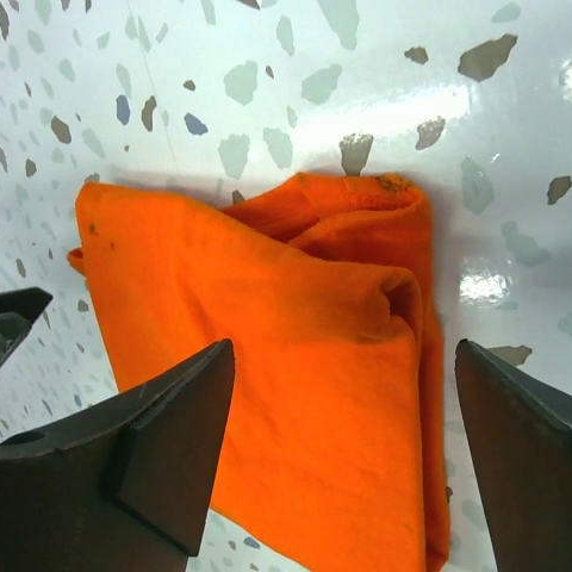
If you want to line up with the orange cloth at pixel (x=308, y=273), is it a left or a right move?
left
What forward advance puts the fingertips level with the orange cloth at pixel (x=308, y=273), in cm? Leave out the unit.
3.3
